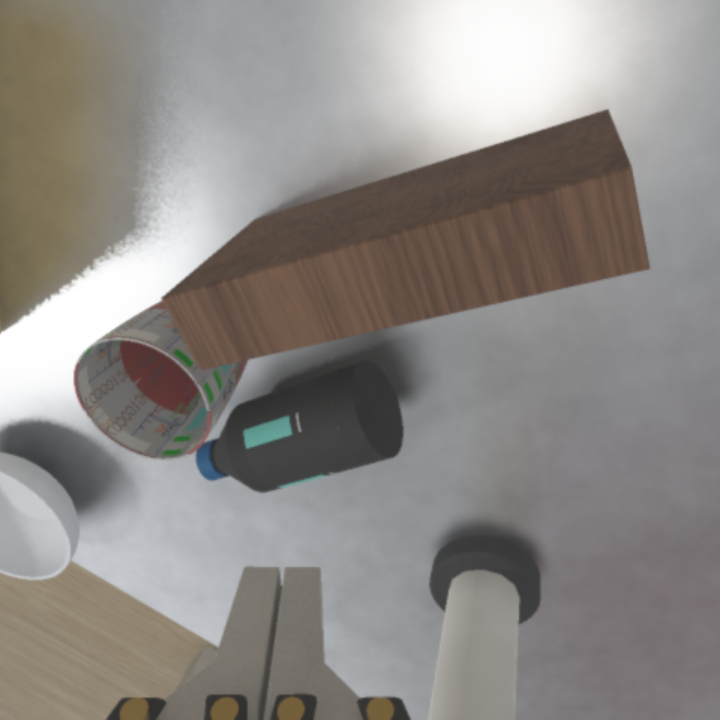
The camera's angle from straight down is 34°.
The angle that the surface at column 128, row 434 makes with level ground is 88°.
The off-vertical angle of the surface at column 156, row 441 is 3°.
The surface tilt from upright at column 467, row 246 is 90°.
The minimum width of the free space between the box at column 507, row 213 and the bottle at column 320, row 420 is 6cm.
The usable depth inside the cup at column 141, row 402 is 11cm.
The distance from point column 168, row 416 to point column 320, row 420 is 10cm.
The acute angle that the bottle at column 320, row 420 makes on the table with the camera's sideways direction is 29°.
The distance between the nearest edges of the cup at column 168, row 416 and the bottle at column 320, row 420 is 2cm.
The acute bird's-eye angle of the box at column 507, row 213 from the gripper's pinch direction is 21°.
